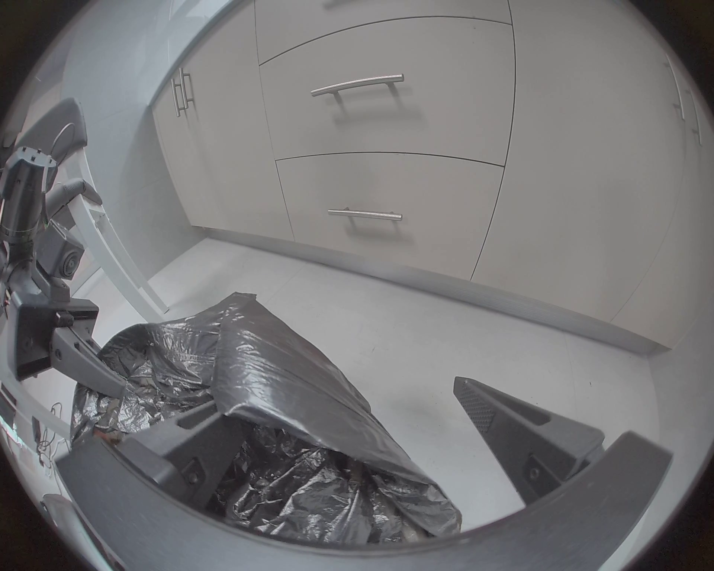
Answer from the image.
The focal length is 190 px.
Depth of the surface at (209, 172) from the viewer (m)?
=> It's 0.503 m away.
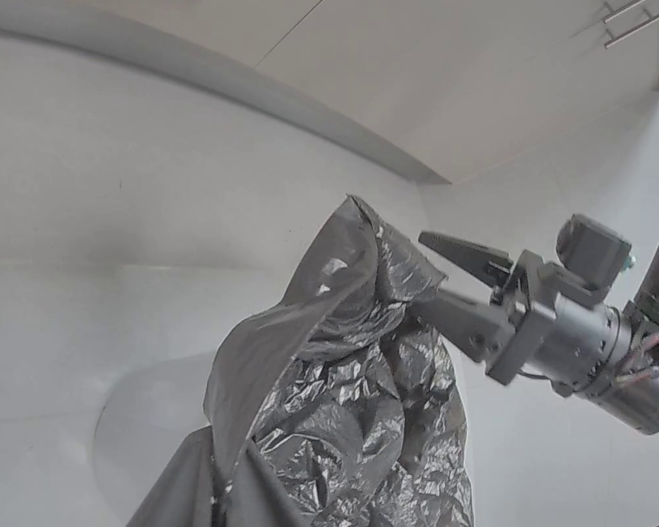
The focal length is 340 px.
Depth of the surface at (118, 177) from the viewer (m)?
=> It's 0.325 m away.
